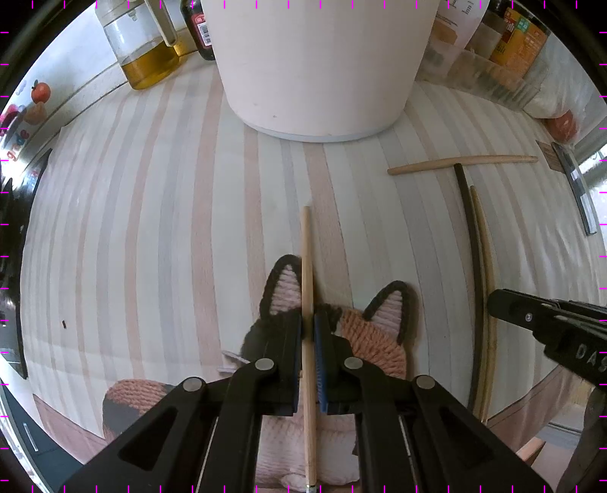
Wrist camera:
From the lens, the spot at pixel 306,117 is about 0.133m away.
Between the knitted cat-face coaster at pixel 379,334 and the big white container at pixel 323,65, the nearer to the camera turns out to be the big white container.
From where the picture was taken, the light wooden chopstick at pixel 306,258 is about 0.133m away.
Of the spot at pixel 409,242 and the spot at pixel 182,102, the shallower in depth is the spot at pixel 409,242.
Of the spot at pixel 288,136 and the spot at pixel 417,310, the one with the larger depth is the spot at pixel 288,136.
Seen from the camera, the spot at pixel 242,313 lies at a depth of 0.132m.
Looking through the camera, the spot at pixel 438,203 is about 0.149m away.
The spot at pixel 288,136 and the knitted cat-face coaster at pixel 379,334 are 0.146m apart.
